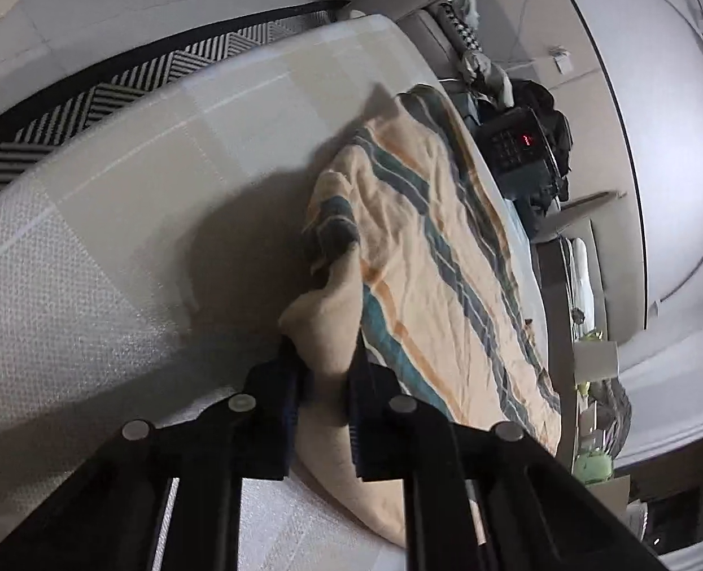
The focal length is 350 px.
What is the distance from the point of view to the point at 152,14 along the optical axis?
0.616m

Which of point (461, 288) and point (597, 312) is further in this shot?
point (597, 312)

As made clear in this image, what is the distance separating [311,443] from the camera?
0.394 ft

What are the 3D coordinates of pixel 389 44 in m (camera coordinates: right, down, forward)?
(0.053, -0.293, 0.352)

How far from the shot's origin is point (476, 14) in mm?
1260

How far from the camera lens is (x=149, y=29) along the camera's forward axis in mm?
611

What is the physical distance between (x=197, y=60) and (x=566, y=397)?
51.62 inches

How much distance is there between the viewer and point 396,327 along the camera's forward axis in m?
0.186

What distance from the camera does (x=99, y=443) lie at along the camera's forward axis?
80 millimetres

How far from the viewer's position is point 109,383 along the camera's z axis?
0.290 feet

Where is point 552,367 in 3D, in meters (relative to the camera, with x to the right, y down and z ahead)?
(0.550, 0.234, 0.820)

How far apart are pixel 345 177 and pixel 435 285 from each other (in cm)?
10.5

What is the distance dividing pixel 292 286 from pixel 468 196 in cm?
24.1

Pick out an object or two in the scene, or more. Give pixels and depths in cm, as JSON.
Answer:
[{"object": "striped cloth", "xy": [445, 288], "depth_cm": 24.7}]

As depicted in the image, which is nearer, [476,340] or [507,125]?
[476,340]

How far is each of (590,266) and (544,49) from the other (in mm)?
1959

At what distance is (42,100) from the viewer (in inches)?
15.82

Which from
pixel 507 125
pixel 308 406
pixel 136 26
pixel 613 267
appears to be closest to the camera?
pixel 308 406
